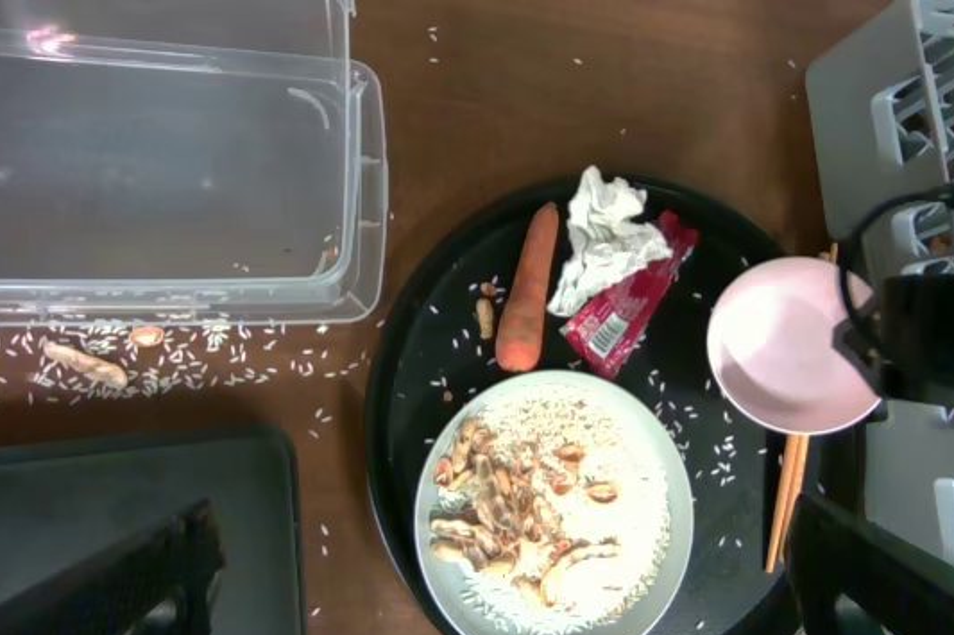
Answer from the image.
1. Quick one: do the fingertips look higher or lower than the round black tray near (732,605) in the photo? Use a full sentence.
The fingertips are higher in the photo.
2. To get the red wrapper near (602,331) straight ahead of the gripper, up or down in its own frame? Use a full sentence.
For pointing at the red wrapper near (602,331), the required vertical shift in the tool frame is down.
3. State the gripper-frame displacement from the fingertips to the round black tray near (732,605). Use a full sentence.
Along the gripper's own axes, the round black tray near (732,605) is offset from the fingertips by 15.9 cm to the right, 28.8 cm down and 20.9 cm forward.
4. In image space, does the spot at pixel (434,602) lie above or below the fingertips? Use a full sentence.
In the frame, the spot at pixel (434,602) is below the fingertips.
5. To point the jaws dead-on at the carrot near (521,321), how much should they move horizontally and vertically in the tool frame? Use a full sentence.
To line the gripper up with the carrot near (521,321) in its own frame, it should move 0.8 cm to the right and 9.6 cm down.
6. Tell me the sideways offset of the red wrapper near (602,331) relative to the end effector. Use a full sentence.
Relative to the jaws, the side-to-side position of the red wrapper near (602,331) is 6.6 cm to the right.
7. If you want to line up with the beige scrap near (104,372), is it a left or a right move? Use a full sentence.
Relative to the gripper, the beige scrap near (104,372) is on the left.
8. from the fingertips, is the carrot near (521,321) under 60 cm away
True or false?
True
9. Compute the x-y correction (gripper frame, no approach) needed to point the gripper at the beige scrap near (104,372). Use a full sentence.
To center the beige scrap near (104,372) on the tool axis, the gripper moves 24.8 cm to the left and 11.1 cm down.
